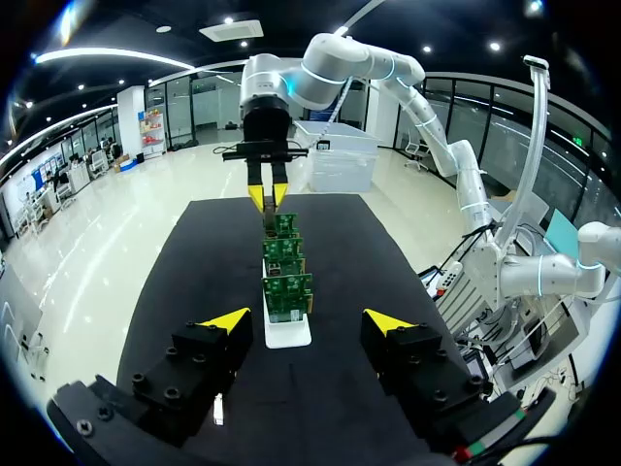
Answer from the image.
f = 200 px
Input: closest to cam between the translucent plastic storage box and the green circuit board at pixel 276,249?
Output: The green circuit board
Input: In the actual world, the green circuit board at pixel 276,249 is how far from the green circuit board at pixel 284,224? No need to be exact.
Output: 7 cm
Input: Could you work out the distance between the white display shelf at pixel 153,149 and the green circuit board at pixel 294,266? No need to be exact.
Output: 635 cm
